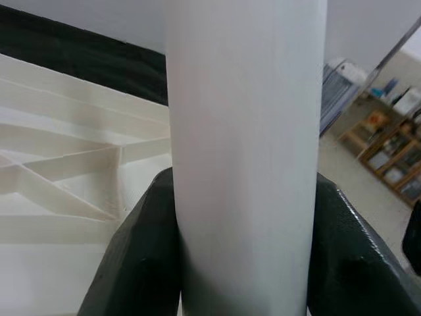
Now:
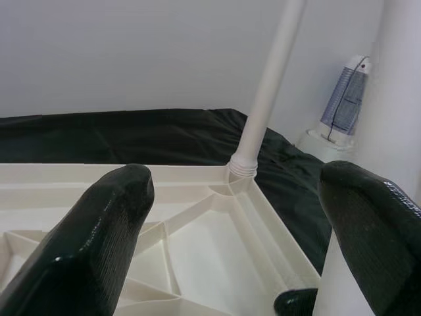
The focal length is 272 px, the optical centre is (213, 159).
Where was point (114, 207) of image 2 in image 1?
on the gripper
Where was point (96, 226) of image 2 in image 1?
on the gripper
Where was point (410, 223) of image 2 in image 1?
on the gripper
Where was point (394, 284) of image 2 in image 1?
on the gripper
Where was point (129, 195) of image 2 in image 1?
on the gripper
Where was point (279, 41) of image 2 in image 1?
out of view
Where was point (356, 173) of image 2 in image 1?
on the gripper
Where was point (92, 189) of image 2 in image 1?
on the gripper
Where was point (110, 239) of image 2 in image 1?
on the gripper
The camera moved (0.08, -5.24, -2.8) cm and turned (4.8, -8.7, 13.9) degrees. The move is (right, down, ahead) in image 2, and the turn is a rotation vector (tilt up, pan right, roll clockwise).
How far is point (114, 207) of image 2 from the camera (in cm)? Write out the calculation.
In image 1: it moves with the camera, so can't triangulate
Depth ≈ 6.7 cm
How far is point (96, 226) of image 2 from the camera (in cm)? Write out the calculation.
In image 1: it moves with the camera, so can't triangulate
Depth ≈ 6.0 cm
